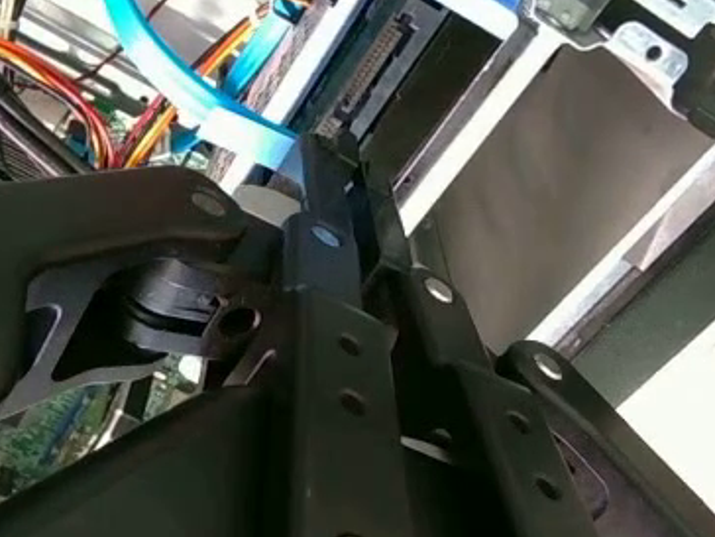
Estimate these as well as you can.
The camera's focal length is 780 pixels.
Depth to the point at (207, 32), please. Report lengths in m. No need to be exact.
0.31 metres.
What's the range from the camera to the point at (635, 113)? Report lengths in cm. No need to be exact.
Roughly 22 centimetres from the viewpoint.
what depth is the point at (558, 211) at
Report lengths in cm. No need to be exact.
It's 24 centimetres away.
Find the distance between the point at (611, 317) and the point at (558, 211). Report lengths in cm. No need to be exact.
They're about 7 centimetres apart.
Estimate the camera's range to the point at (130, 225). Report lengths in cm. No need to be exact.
Somewhere near 10 centimetres.
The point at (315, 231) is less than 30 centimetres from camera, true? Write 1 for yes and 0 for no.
1
